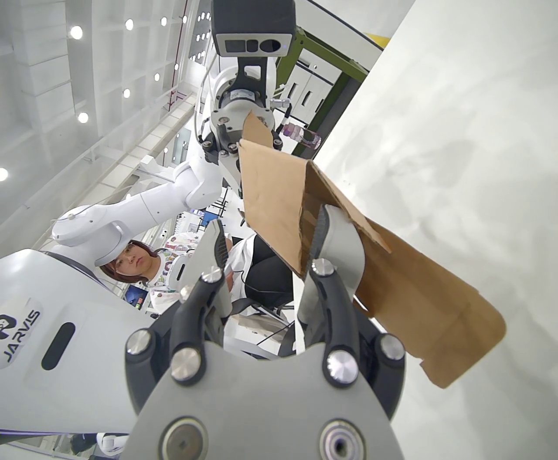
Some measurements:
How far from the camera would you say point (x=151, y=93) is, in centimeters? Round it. 562 centimeters.
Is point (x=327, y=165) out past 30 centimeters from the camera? Yes.
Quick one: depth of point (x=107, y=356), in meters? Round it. 0.32 meters.
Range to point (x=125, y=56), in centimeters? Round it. 427 centimeters.
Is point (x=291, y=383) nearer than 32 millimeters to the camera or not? No.
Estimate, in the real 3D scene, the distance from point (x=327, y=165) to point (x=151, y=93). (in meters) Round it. 7.10 meters.
